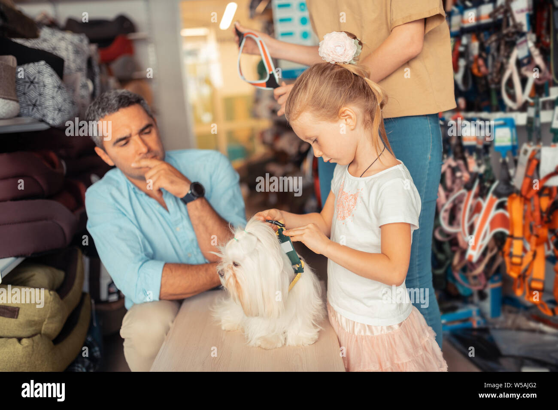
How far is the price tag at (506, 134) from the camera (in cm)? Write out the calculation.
Edges: (502, 117), (504, 157)
Physical span ≈ 24.4 cm
Span in pixels = √((504 - 502)² + (157 - 117)²) = 40 px
Focal length ≈ 430 px
Depth = focal length · physical span / span in pixels = 430 · 24.4 / 40 = 262.3 cm
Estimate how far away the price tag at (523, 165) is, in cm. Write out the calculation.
Edges: (529, 144), (514, 186)
Physical span ≈ 26.6 cm
Span in pixels = √((529 - 514)² + (186 - 144)²) = 45 px
Depth = focal length · physical span / span in pixels = 430 · 26.6 / 45 = 254.2 cm
